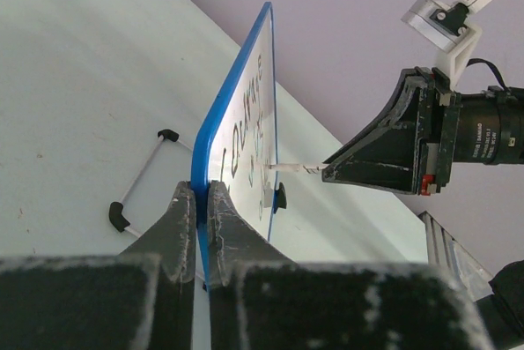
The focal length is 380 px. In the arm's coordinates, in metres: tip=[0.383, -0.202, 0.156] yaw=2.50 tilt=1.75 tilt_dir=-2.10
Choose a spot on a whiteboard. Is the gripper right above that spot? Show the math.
Whiteboard: at (226, 141)
Going straight down, the gripper lands at: (67, 344)
Gap right in the picture ≈ 0.010 m
Gap up in the picture ≈ 0.036 m
Picture right, in the arm's axes = (cos(yaw), sin(yaw)) = (cos(2.50), sin(2.50)) = (-0.801, 0.598)
Picture up, in the arm's axes = (-sin(yaw), cos(yaw)) = (-0.598, -0.801)
Move = gap right × picture right + gap up × picture up = 0.010 × (-0.801, 0.598) + 0.036 × (-0.598, -0.801) = (-0.030, -0.023) m
New position = tip + move = (0.383, -0.202) + (-0.030, -0.023) = (0.353, -0.225) m
Distance to move = √((-0.030)² + (-0.023)²) = 0.038 m
Lined up (within 0.02 m)? 0.038 ≥ 0.02, so no
